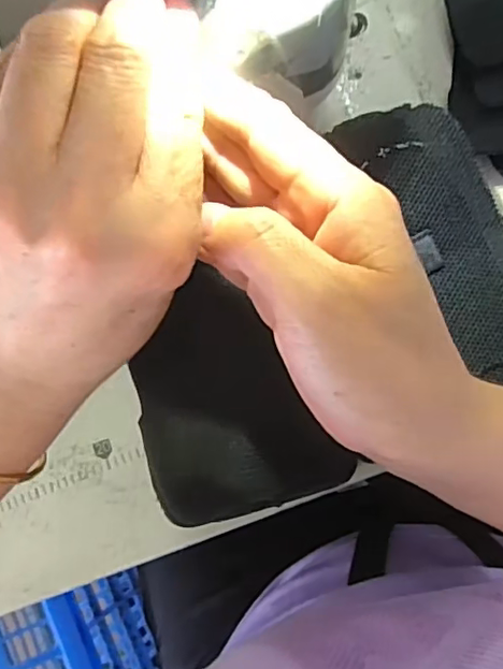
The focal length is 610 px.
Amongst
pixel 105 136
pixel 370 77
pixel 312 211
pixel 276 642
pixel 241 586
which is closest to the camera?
pixel 105 136

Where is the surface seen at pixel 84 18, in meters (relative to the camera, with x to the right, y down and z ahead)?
(-0.043, -0.081, 0.173)

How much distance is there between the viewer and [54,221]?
15.9 centimetres

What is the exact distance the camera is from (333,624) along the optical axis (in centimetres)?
24.0

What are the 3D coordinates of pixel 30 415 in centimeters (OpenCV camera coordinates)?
(-7.5, 2.8, 21.0)

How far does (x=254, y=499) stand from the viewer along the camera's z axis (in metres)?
0.292

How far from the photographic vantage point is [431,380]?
17.9 centimetres

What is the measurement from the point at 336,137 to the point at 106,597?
55.9 cm

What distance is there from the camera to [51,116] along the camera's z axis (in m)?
0.164

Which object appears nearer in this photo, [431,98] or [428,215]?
[428,215]

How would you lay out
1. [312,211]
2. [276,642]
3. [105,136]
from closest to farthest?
[105,136] < [312,211] < [276,642]

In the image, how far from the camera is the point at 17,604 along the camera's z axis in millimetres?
369

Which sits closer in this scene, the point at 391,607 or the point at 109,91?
the point at 109,91

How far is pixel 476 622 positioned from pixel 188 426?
0.156 m

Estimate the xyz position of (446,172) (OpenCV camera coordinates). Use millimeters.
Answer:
(96, -78, 309)

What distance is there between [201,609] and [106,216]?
0.405 meters

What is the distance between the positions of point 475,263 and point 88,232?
217 millimetres

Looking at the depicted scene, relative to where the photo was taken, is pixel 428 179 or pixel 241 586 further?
pixel 241 586

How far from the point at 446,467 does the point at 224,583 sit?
334 mm

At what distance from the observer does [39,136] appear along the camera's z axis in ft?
0.530

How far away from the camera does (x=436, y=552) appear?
411mm

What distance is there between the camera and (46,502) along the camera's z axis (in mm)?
374

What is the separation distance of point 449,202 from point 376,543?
9.38 inches
